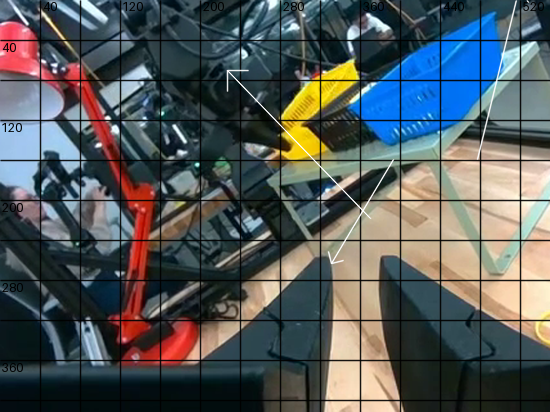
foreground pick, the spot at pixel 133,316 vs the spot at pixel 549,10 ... the spot at pixel 133,316
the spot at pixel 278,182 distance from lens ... 0.59 m
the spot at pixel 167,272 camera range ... 0.75 m
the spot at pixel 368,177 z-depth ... 0.79 m
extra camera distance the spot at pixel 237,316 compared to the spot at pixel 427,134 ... 0.28 m
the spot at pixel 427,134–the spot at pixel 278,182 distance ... 0.25 m
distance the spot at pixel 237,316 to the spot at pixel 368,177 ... 0.35 m
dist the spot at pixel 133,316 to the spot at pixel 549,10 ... 3.71 m
